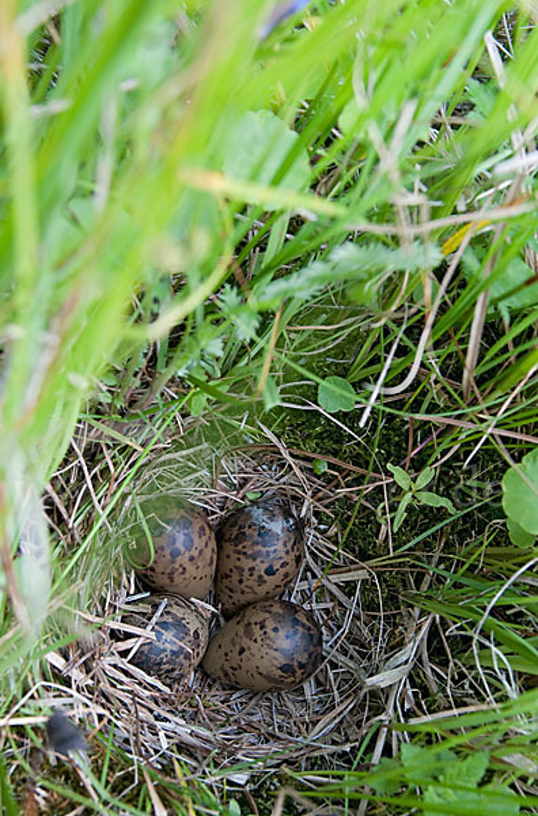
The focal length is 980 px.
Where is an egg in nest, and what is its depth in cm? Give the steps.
Pixel: (257, 555)
Edges: (224, 616), (281, 506)
Size in pixels = sqrt((281 - 224)^2 + (616 - 506)^2) = 124 px
True size: about 4.5 cm
Distance from the camera = focal length * true size / size in pixels = 980 * 4.5 / 124 = 35.6 cm
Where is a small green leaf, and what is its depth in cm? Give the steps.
Pixel: (266, 153)
Edges: (231, 129), (309, 178)
Size in pixels = sqrt((309 - 231)^2 + (178 - 129)^2) = 92 px
True size: about 2.3 cm
Distance from the camera = focal length * true size / size in pixels = 980 * 2.3 / 92 = 24.5 cm
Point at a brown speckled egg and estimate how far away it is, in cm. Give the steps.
Pixel: (265, 648)
Edges: (203, 661), (321, 635)
Size in pixels = sqrt((321 - 203)^2 + (661 - 635)^2) = 121 px
True size: about 4.3 cm
Distance from the camera = focal length * true size / size in pixels = 980 * 4.3 / 121 = 34.8 cm
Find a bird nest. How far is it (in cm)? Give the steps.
Pixel: (207, 701)
Edges: (199, 774), (272, 439)
Size in pixels = sqrt((272 - 199)^2 + (774 - 439)^2) = 343 px
True size: about 12.3 cm
Distance from the camera = focal length * true size / size in pixels = 980 * 12.3 / 343 = 35.1 cm
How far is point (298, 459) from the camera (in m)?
0.367
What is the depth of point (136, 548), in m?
0.341
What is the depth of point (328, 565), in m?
0.363
